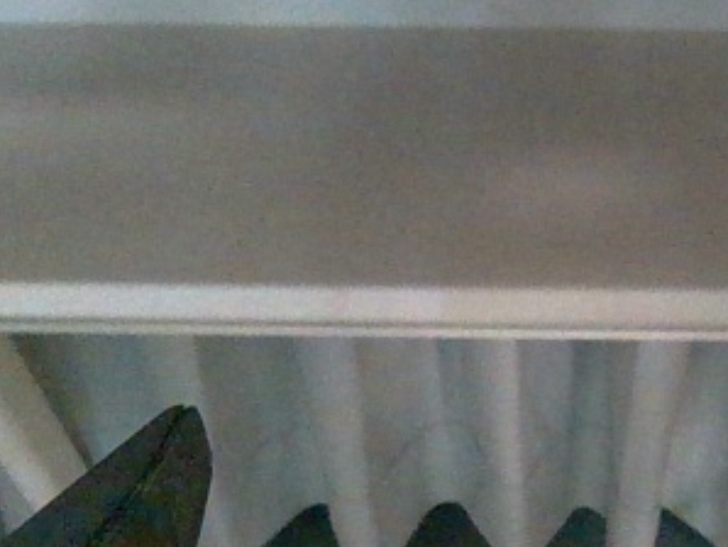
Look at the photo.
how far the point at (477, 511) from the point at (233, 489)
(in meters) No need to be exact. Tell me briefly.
0.20m or so.
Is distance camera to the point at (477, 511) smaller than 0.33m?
nope
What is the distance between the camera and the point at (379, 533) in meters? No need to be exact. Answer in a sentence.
It's about 0.78m away.
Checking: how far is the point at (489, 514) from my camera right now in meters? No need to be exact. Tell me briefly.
Maybe 0.78m.
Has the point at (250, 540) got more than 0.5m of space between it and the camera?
yep
